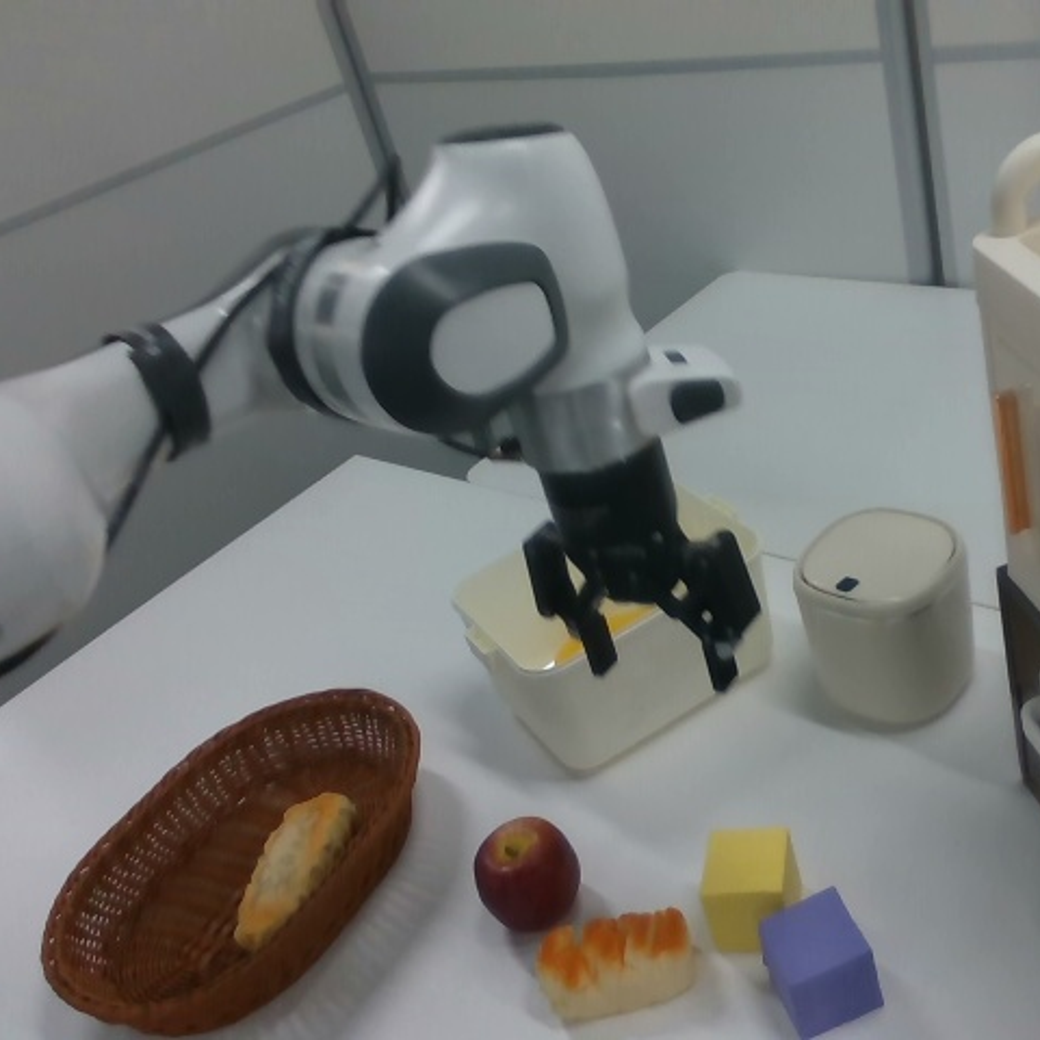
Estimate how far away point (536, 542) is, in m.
0.815
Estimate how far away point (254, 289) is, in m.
0.687
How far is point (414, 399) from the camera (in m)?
0.626
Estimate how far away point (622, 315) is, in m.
0.711
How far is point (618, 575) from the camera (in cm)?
79.4
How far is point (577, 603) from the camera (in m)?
0.816
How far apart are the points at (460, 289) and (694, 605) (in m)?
0.253
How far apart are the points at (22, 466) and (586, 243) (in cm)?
29.1
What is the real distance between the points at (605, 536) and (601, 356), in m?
0.108
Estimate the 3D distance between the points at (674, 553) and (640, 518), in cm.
3.3
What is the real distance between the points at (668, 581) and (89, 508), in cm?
33.6
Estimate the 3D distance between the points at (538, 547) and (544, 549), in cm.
0.5
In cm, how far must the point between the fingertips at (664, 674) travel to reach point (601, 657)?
4.4
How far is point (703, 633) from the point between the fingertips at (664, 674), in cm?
6.7
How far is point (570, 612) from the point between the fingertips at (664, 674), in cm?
7.2
